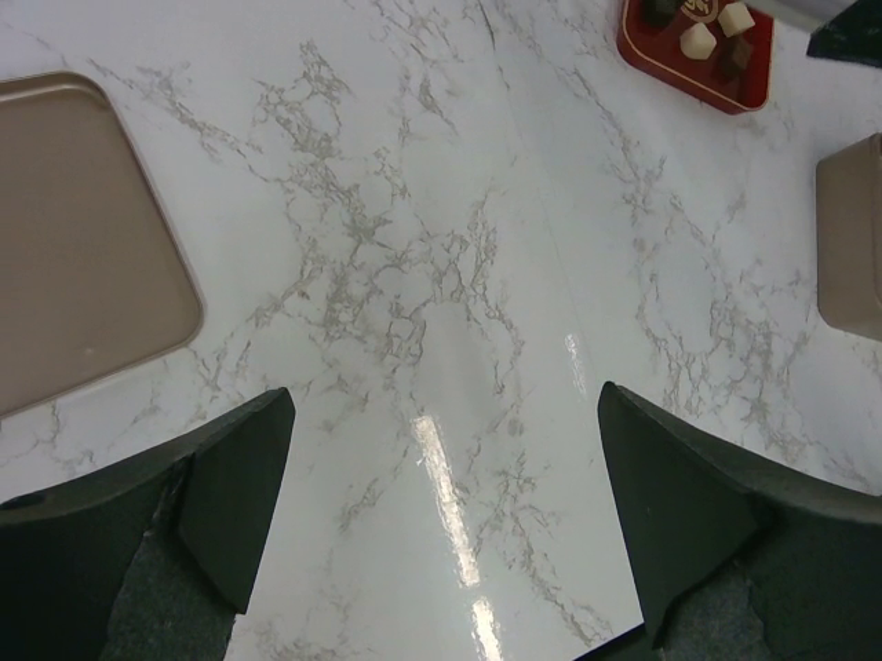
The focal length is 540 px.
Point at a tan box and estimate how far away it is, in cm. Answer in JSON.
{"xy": [849, 175], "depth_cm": 51.2}
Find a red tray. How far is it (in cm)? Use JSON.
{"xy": [651, 48], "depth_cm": 50.2}
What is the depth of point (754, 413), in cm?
46.8
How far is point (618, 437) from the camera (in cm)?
13.2
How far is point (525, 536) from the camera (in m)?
0.38
